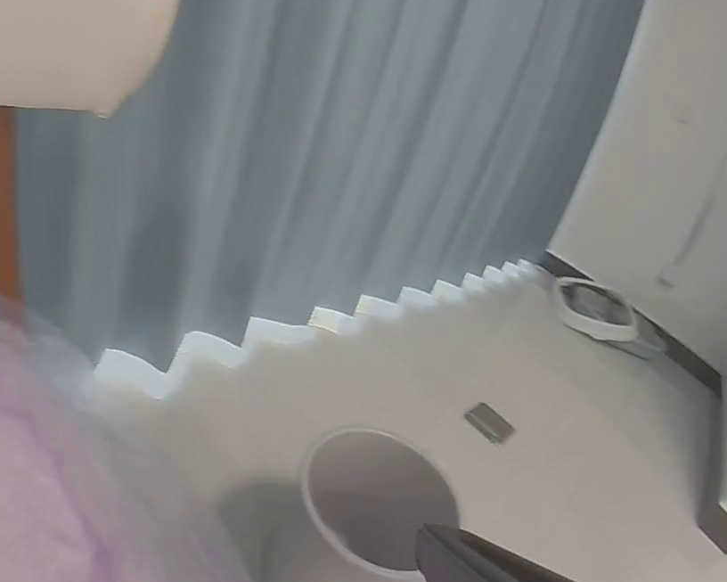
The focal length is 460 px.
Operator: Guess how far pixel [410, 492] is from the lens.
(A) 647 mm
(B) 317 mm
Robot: A
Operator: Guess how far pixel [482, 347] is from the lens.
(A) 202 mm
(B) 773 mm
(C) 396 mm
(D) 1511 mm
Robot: D
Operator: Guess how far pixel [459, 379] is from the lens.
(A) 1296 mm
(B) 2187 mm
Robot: A
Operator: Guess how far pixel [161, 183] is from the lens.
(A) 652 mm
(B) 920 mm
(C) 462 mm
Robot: A
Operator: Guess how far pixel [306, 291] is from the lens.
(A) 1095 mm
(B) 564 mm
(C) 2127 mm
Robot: A
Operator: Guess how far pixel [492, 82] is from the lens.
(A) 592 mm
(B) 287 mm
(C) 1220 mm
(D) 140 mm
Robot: C
